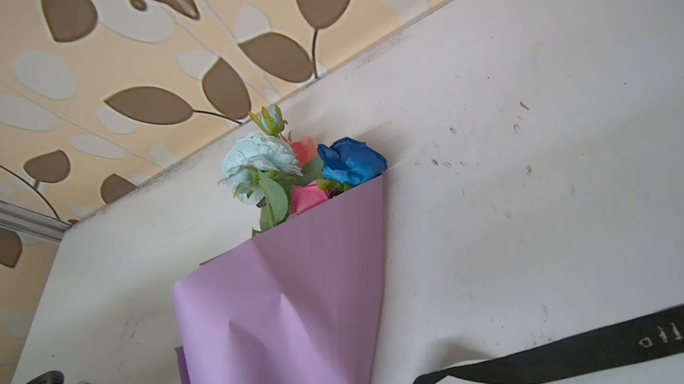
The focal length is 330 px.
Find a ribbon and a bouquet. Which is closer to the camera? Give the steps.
Ribbon: at (621, 353), depth ≈ 21.5 cm
Bouquet: at (287, 308), depth ≈ 23.8 cm
Depths: 21.5 < 23.8
Closer: ribbon
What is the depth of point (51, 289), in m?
0.613
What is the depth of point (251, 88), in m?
0.518
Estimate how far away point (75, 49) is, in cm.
43.3
